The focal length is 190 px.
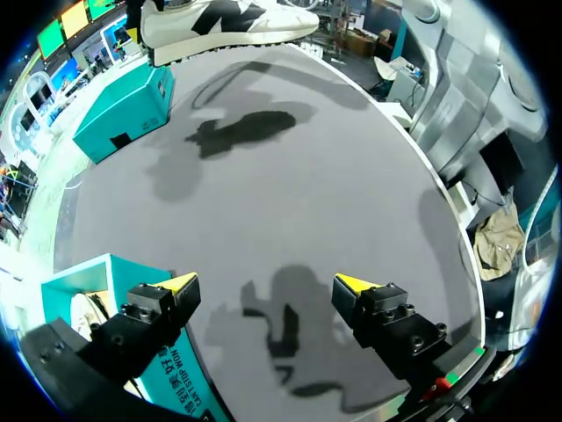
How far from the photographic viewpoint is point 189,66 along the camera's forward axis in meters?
0.613

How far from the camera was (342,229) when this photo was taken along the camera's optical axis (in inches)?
11.56

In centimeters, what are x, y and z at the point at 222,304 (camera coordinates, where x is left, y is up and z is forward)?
(7.9, -14.1, 24.6)

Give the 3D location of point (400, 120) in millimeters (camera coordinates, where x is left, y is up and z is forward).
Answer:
(-703, 501, 775)

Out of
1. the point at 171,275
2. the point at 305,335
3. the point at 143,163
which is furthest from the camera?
the point at 143,163

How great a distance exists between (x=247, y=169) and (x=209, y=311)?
0.257m

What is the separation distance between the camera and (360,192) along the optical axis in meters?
0.321

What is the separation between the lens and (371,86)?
1.851 m

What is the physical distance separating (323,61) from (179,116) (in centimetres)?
63.4

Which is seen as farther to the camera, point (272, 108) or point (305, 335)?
point (272, 108)

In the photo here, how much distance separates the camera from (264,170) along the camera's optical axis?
34.0cm

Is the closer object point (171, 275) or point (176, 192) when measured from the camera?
point (171, 275)

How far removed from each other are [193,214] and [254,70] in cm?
56.4

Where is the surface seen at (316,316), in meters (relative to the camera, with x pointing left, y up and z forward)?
(-0.061, -0.156, 0.239)

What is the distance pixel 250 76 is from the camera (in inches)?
20.17

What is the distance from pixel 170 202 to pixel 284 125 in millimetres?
296

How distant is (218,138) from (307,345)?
431mm

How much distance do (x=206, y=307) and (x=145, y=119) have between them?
0.479 meters

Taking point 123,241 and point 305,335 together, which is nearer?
point 305,335

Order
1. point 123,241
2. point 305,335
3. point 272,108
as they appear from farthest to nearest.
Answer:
point 272,108 → point 123,241 → point 305,335

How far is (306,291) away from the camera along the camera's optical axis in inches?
10.03

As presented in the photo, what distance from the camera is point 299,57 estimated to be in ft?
1.988

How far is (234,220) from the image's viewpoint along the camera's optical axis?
30.1cm
